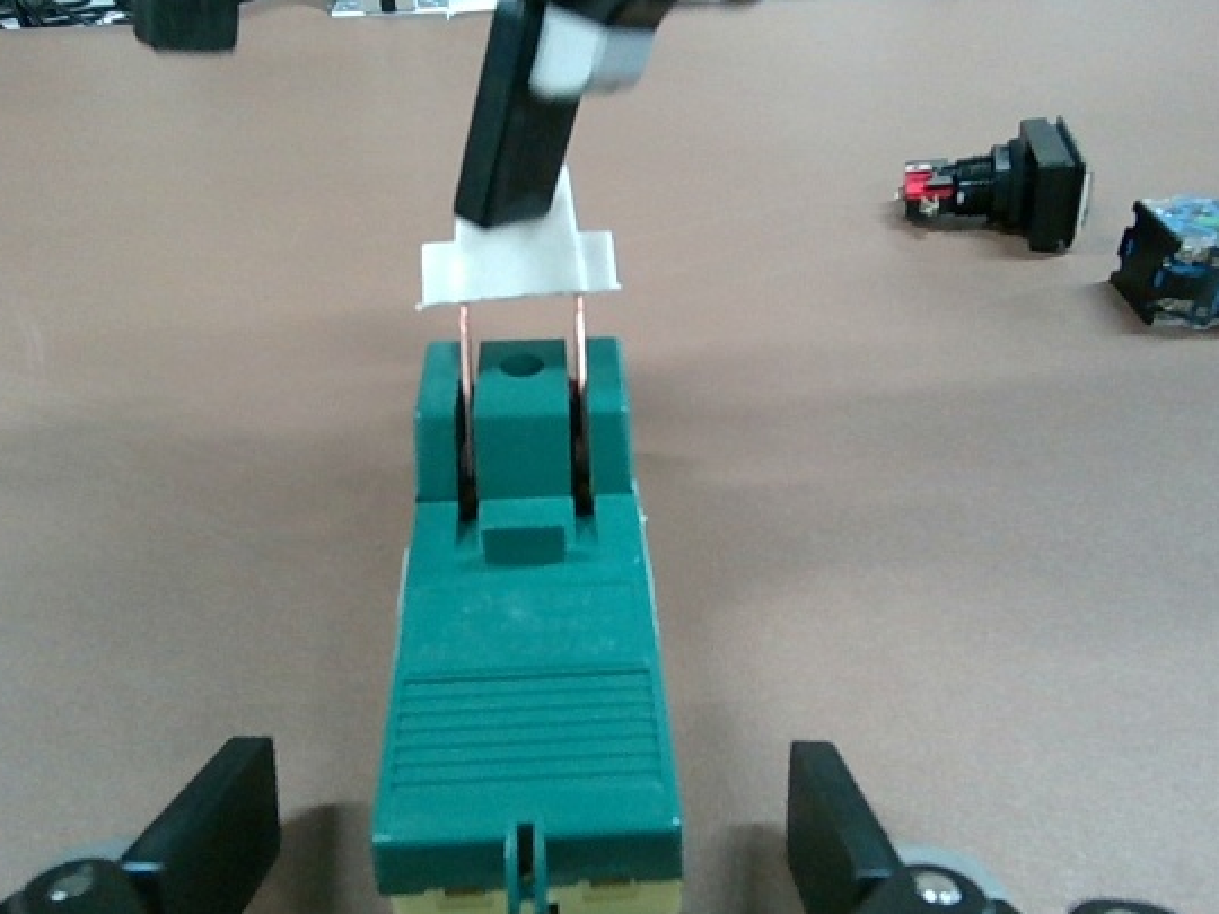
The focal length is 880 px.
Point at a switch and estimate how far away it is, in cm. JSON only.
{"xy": [527, 748], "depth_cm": 12.7}
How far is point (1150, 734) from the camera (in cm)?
16.2
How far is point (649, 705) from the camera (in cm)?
13.2
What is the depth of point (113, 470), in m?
0.23
